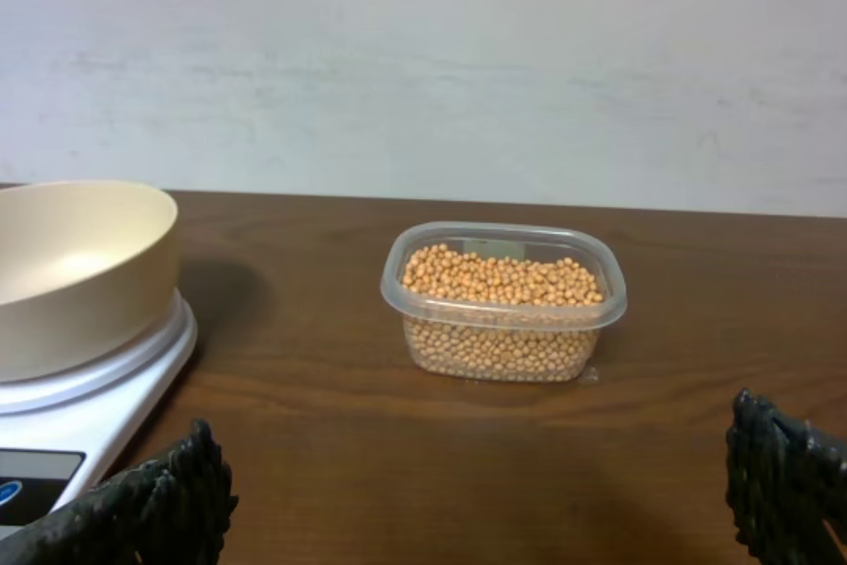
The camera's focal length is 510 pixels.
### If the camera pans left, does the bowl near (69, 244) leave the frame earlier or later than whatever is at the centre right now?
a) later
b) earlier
a

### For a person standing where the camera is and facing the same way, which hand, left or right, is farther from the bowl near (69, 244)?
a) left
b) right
b

